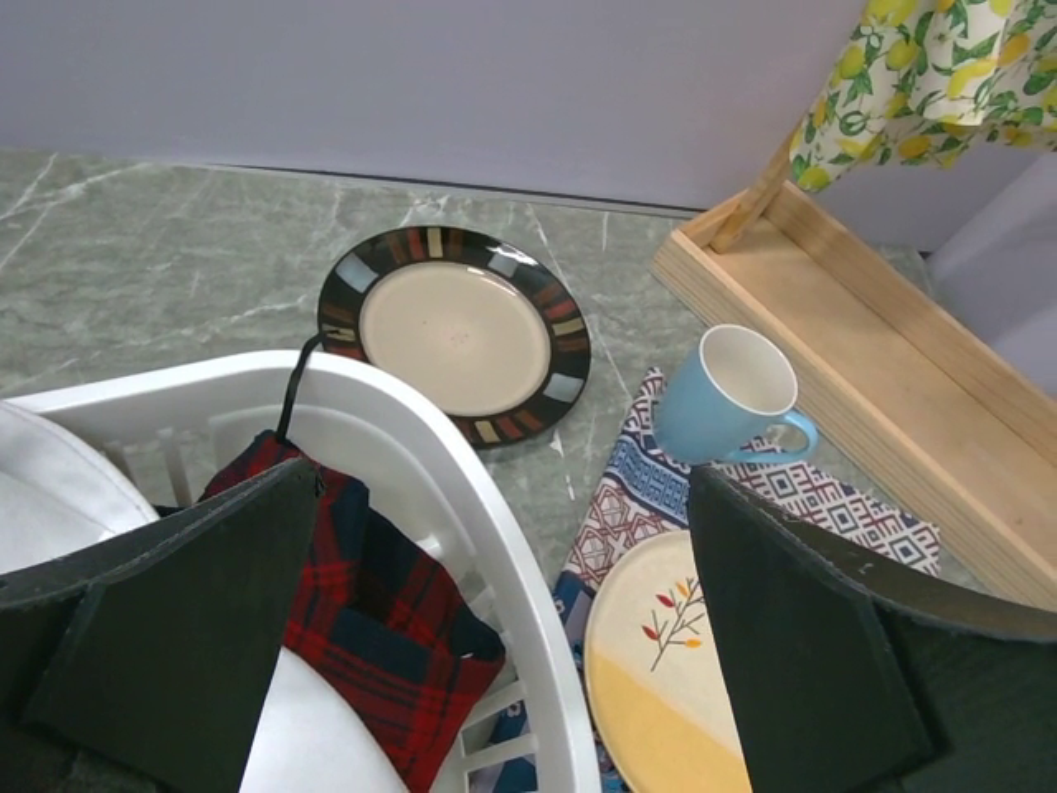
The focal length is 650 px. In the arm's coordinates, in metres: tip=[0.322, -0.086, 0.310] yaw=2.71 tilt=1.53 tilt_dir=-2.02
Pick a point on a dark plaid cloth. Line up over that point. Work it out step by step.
Dark plaid cloth: at (417, 648)
Where the gripper would land: (409, 641)
Offset right in the image ≈ 0.003 m
Offset up in the image ≈ -0.003 m
Image right, in the arm's axes = (cos(yaw), sin(yaw)) = (cos(2.71), sin(2.71)) = (-0.908, 0.418)
Image up, in the arm's axes = (-sin(yaw), cos(yaw)) = (-0.418, -0.908)
Move = offset right × image right + offset up × image up = 0.003 × (-0.908, 0.418) + (-0.003) × (-0.418, -0.908) = (-0.001, 0.004) m
New position = tip + move = (0.322, -0.086) + (-0.001, 0.004) = (0.321, -0.082) m
Length of the move = √((-0.001)² + 0.004²) = 0.004 m
Lined up to begin with (within 0.02 m)? 0.004 < 0.02, so yes
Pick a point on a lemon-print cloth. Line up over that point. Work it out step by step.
Lemon-print cloth: at (933, 78)
Where the gripper would land: (409, 641)
Offset right in the image ≈ 0.278 m
Offset up in the image ≈ 0.343 m
Image right, in the arm's axes = (cos(yaw), sin(yaw)) = (cos(2.71), sin(2.71)) = (-0.908, 0.418)
Image up, in the arm's axes = (-sin(yaw), cos(yaw)) = (-0.418, -0.908)
Move = offset right × image right + offset up × image up = 0.278 × (-0.908, 0.418) + 0.343 × (-0.418, -0.908) = (-0.396, -0.195) m
New position = tip + move = (0.322, -0.086) + (-0.396, -0.195) = (-0.074, -0.281) m
Length of the move = √((-0.396)² + (-0.195)²) = 0.441 m
Lined up to begin with (within 0.02 m)? 0.441 ≥ 0.02, so no
